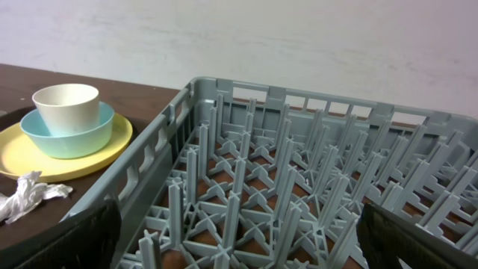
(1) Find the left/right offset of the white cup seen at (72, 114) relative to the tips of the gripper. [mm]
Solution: left by 219 mm
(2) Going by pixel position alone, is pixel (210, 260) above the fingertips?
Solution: no
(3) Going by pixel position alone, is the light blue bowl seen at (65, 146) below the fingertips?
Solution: no
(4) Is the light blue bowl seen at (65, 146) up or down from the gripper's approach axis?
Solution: down
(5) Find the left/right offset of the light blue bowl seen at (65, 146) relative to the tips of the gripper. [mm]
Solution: left by 238 mm
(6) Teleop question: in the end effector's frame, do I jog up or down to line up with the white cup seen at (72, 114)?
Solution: down
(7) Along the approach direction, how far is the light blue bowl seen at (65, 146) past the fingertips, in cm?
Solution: 22.0 cm
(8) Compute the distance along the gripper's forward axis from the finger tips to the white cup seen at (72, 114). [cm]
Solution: 22.5 cm
